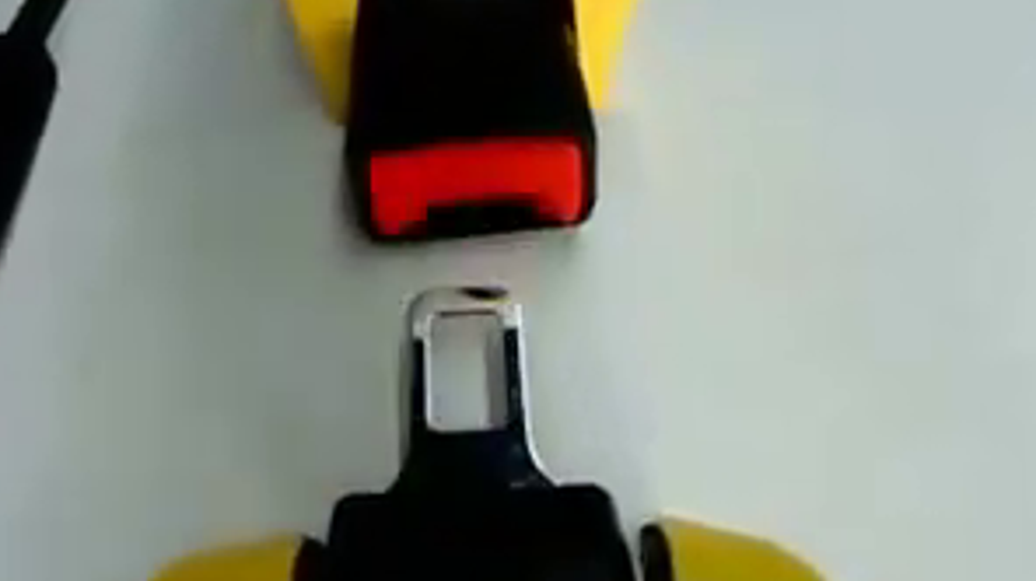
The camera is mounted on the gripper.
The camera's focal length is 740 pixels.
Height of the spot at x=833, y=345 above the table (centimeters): 0.0
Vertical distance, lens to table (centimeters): 13.7
